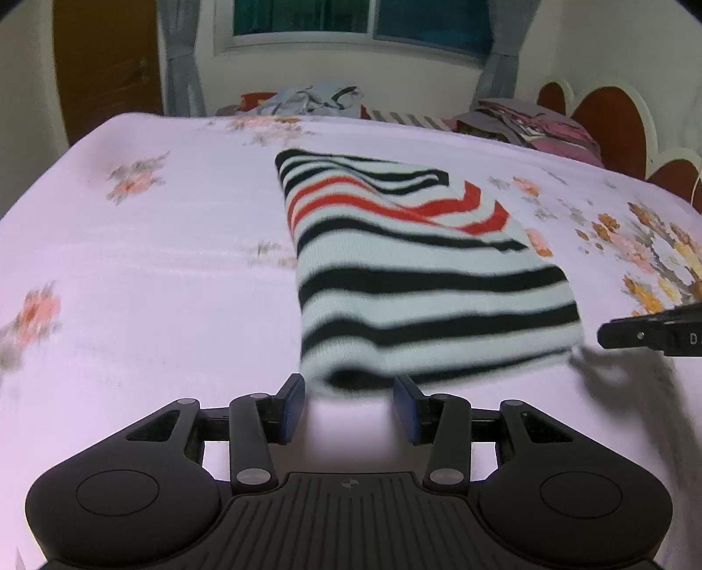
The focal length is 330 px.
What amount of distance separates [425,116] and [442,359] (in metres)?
1.987

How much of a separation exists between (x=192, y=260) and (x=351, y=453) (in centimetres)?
20.9

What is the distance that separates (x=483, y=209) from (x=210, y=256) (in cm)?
26.9

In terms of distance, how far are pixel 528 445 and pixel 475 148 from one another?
616mm

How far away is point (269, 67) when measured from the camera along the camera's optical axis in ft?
5.113

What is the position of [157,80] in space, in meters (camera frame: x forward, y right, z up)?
(1.436, -1.152, 1.249)

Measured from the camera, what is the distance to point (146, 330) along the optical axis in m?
0.207

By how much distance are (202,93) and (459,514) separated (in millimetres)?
2116

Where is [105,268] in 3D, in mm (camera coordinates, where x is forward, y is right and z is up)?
(247, -230, 19)

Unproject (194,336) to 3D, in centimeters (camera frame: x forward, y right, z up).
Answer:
(21.1, -11.0, -3.5)

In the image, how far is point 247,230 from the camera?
30.6 cm

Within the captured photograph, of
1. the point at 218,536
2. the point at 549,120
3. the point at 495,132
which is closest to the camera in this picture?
the point at 218,536

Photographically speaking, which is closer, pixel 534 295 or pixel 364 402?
pixel 364 402

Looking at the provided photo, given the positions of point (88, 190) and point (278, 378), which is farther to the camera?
point (88, 190)

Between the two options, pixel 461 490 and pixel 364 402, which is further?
pixel 364 402

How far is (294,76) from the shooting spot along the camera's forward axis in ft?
5.298

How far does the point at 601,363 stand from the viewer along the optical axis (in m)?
0.219

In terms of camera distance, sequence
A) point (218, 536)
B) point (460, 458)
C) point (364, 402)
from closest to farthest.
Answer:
point (218, 536), point (460, 458), point (364, 402)

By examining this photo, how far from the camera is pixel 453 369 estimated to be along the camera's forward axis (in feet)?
0.640

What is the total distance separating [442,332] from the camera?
0.630 feet

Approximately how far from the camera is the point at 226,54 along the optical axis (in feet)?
4.790

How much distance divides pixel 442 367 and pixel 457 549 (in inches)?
6.12

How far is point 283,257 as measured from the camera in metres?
0.280
